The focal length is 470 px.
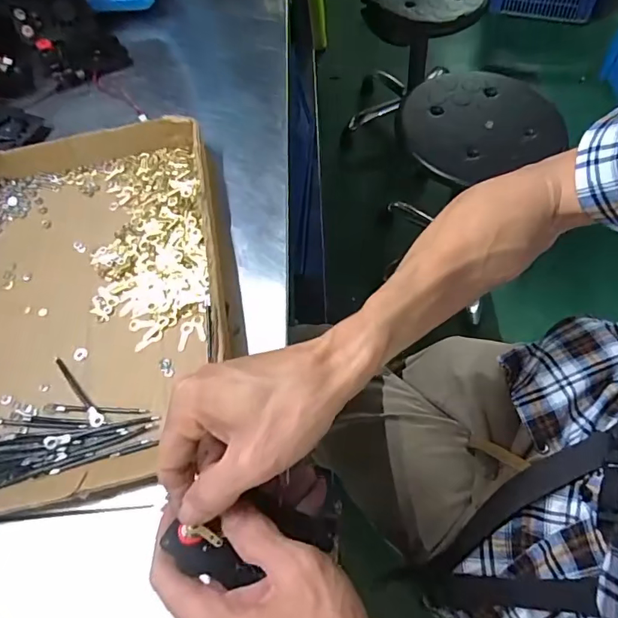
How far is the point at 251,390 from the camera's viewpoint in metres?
0.262

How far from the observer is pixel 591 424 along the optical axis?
409 mm

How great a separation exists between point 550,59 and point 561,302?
107.2 centimetres

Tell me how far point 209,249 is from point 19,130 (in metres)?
0.298

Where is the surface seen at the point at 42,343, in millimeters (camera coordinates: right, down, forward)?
(-218, 26, 416)

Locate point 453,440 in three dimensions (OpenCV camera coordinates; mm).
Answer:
(156, 139, 499)

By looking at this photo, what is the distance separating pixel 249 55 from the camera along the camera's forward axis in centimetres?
56.7

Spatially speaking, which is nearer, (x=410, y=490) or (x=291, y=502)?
(x=291, y=502)

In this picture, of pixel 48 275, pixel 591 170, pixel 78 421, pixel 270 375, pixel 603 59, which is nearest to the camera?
pixel 270 375

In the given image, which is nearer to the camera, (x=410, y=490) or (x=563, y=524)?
(x=563, y=524)

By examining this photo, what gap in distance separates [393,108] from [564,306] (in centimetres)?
80.8

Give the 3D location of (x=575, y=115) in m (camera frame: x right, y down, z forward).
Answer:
(0.888, -0.645, 1.423)

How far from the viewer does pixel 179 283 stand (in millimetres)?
421

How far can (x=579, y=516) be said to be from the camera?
38.2 centimetres

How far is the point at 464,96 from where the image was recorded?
88.1cm

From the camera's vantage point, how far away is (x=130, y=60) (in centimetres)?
58.0

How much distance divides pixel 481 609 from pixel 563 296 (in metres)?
0.824

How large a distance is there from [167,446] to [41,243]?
29.0 cm

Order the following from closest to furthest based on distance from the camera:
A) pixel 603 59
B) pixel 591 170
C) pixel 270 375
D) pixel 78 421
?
pixel 270 375 < pixel 591 170 < pixel 78 421 < pixel 603 59

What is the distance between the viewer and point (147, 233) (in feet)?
1.482

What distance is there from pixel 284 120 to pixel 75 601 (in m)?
0.446

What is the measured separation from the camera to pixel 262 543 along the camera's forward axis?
0.264 meters

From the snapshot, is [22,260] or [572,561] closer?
[572,561]
